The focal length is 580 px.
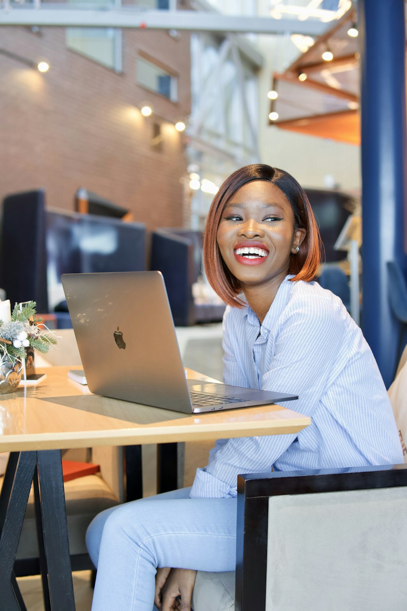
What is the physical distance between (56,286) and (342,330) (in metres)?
5.49

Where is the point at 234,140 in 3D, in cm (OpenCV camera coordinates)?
(68, -365, 1282)

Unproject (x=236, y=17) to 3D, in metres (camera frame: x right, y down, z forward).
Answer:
(0.32, -2.80, 5.63)

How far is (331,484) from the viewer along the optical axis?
0.93 meters

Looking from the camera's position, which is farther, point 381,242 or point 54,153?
point 54,153

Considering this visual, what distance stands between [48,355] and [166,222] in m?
7.90

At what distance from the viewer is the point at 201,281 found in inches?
375

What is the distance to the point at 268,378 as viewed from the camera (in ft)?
3.58

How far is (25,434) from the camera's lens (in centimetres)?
83

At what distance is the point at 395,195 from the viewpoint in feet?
10.5

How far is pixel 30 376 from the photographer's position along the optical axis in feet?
4.76

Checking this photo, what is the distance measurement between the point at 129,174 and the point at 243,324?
796 cm

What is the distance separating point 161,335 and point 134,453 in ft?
2.44

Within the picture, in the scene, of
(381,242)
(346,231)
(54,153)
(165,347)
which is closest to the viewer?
(165,347)

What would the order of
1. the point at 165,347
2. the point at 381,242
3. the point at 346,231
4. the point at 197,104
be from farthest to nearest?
the point at 197,104, the point at 346,231, the point at 381,242, the point at 165,347

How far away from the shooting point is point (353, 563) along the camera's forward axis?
953 millimetres

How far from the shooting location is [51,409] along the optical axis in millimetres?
1025

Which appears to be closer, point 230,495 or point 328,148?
point 230,495

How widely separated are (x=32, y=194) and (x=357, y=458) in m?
5.35

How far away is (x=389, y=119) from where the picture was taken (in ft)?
10.6

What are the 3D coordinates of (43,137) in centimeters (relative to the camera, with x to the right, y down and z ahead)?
(-203, -212, 734)

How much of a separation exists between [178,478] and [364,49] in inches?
108

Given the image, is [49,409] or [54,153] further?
[54,153]
